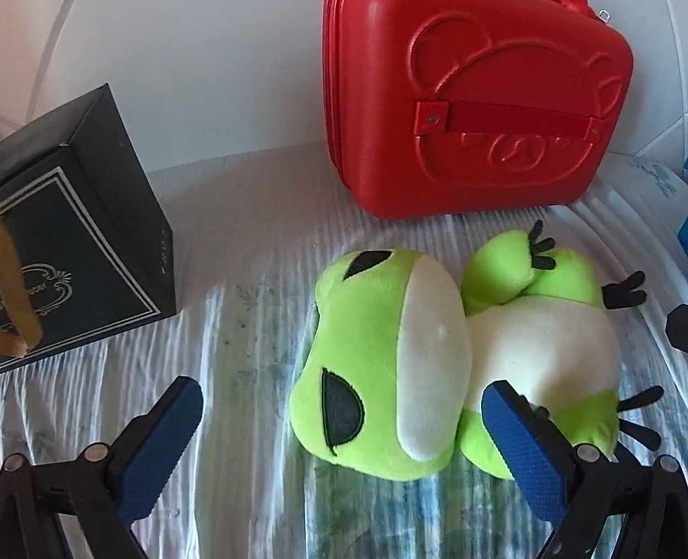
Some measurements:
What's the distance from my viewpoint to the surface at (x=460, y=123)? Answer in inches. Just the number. 9.0
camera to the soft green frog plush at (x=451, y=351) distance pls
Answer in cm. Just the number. 15.7
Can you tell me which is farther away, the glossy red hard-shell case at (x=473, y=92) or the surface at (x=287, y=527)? glossy red hard-shell case at (x=473, y=92)
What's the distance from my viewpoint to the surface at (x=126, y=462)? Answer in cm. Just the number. 6.1
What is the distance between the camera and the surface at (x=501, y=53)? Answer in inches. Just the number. 7.2
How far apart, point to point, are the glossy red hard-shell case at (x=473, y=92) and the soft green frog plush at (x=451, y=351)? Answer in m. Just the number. 0.182
